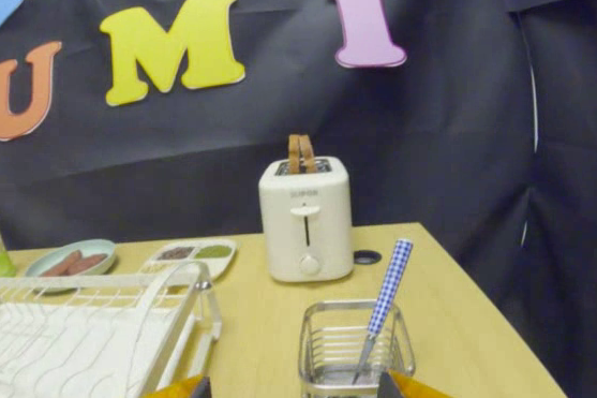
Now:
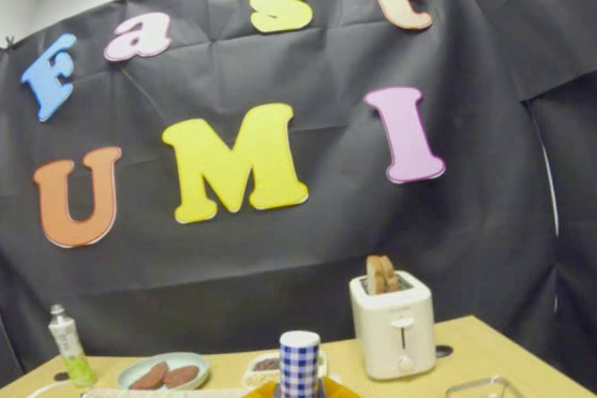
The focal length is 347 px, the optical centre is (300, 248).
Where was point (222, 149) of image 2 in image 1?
[158, 33]
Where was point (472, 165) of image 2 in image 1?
[441, 64]
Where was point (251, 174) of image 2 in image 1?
[185, 54]
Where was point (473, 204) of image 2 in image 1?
[438, 104]
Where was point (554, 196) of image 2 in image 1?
[537, 113]
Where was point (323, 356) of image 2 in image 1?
[231, 248]
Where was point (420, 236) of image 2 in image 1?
[370, 129]
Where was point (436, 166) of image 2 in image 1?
[396, 55]
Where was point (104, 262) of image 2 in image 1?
[37, 151]
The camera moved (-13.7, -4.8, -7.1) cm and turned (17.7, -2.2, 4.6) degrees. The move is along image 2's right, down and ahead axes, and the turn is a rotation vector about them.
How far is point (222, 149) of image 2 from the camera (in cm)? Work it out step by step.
Same point in image 1: (158, 33)
Lens distortion: too large to triangulate
Depth ≈ 77.5 cm
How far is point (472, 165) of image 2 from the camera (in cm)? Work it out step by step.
Same point in image 1: (441, 64)
Lens distortion: too large to triangulate
Depth ≈ 79.4 cm
